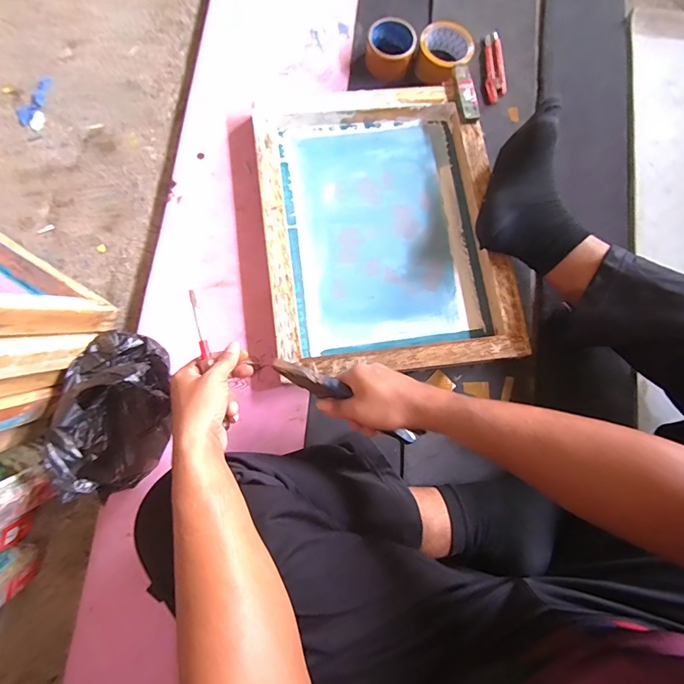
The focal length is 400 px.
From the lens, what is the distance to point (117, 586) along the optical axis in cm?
53.4

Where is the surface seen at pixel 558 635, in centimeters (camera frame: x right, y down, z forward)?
(19.7, 26.8, 36.8)

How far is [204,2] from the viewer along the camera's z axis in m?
0.746

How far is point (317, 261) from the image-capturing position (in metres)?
0.645

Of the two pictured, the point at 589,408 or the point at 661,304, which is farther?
the point at 589,408

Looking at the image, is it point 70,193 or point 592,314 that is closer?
point 592,314

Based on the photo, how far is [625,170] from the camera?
709 millimetres

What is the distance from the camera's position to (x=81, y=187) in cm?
67.0

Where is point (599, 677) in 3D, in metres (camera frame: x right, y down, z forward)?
(0.199, 0.259, 0.311)

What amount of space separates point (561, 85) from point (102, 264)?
90.8 cm

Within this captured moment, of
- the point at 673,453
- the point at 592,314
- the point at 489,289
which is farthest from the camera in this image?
the point at 489,289

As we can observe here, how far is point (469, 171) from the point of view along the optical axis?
2.156 feet

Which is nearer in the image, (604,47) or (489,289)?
(489,289)

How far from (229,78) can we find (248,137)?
0.125 metres

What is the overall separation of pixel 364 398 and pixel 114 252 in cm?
49.3

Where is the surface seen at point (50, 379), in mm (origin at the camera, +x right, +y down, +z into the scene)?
(-392, 51, 542)

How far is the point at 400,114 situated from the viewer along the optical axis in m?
0.683

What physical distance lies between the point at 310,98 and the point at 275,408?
0.513 meters

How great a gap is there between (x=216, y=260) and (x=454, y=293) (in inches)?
15.01

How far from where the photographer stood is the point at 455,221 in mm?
666

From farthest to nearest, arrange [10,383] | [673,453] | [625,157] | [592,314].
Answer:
[625,157] > [592,314] > [10,383] > [673,453]

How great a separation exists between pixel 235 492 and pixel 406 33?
31.63 inches

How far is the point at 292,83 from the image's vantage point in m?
0.694
